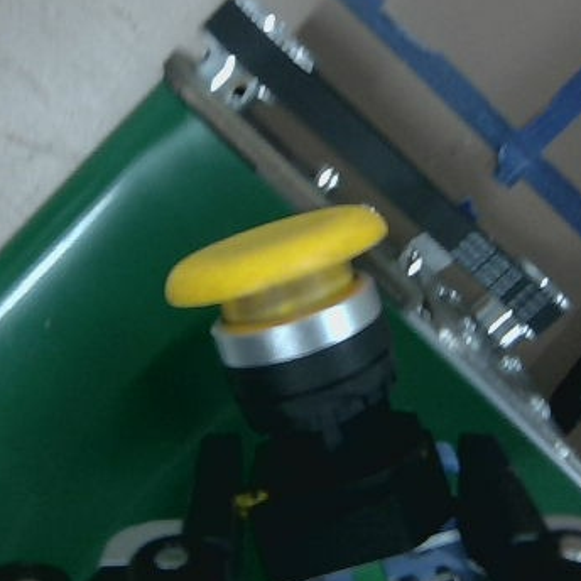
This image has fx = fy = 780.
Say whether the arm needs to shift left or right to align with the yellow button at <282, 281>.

left

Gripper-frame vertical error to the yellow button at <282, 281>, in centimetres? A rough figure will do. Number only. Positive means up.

4

